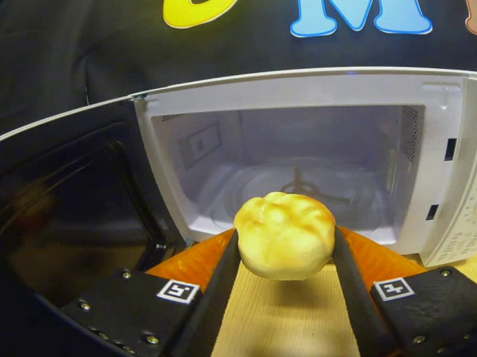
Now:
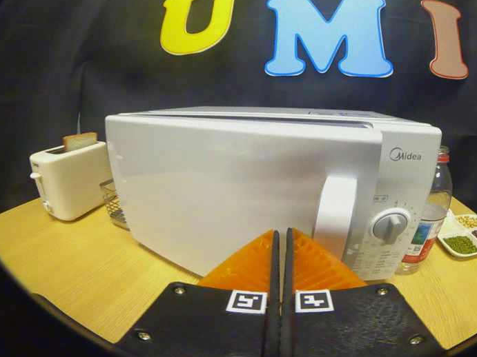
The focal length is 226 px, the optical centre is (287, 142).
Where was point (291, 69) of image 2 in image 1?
[322, 29]
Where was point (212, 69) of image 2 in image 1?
[227, 40]
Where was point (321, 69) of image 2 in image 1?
[355, 26]
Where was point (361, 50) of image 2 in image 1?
[396, 7]
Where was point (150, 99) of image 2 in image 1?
[162, 81]
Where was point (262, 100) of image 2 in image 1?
[293, 66]
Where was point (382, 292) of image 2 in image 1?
on the gripper
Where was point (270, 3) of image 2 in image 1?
out of view
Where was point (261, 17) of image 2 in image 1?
out of view
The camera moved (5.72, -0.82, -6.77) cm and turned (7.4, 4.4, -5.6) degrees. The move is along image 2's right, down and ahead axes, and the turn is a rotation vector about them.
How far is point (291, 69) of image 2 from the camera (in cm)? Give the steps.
In image 1: (322, 29)
Lens distortion: too large to triangulate
Depth by eye: about 54.8 cm
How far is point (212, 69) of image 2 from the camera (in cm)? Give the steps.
In image 1: (227, 40)
Lens distortion: too large to triangulate
Depth by eye: about 58.2 cm
